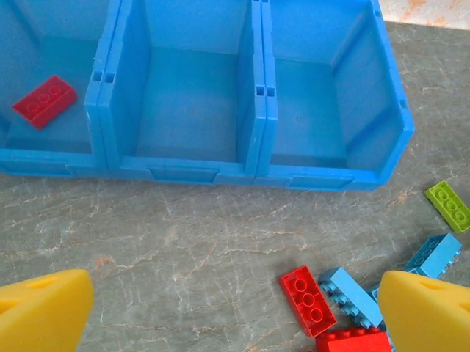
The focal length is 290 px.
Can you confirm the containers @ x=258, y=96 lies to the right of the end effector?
yes
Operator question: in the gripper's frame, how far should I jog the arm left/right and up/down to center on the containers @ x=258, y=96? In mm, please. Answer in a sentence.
It's 22 mm to the right and 20 mm up.
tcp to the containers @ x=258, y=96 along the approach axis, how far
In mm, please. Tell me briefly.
The containers @ x=258, y=96: 216 mm.
